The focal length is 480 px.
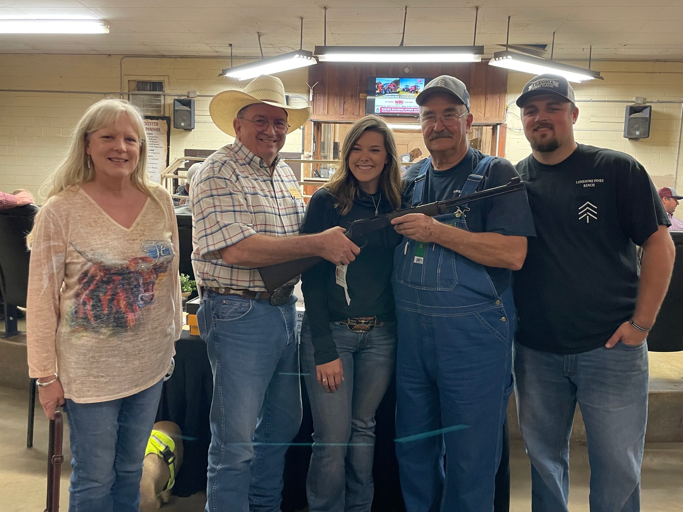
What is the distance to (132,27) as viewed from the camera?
6.39m

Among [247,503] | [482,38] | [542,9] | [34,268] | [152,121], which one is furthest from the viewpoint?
[152,121]

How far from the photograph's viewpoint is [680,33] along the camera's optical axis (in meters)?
6.00

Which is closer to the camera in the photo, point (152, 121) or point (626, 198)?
point (626, 198)

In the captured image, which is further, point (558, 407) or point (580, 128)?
point (580, 128)

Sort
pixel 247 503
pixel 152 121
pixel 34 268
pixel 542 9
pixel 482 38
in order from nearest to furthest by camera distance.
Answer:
pixel 34 268, pixel 247 503, pixel 542 9, pixel 482 38, pixel 152 121

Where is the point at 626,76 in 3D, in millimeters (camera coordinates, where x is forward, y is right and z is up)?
(7270, 4325, 2726)

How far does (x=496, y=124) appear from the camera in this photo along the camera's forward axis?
24.3 feet

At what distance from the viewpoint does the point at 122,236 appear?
4.97ft

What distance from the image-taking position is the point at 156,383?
164cm

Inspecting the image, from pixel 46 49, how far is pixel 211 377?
7.89 metres

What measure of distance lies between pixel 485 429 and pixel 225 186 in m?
1.22

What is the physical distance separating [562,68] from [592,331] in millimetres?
5614

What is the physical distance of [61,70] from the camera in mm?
7922

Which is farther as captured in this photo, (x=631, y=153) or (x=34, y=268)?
(x=631, y=153)

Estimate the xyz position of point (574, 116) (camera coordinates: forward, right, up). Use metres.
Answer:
(1.72, 0.84, 0.50)

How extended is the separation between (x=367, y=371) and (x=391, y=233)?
516 millimetres

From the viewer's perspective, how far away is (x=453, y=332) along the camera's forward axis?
1605mm

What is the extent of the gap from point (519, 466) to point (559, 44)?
612 centimetres

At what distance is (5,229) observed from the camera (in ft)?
10.2

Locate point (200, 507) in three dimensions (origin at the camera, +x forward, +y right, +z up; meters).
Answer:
(2.22, -0.65, -1.17)

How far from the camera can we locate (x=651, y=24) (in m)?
5.71

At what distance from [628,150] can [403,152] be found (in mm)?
3600
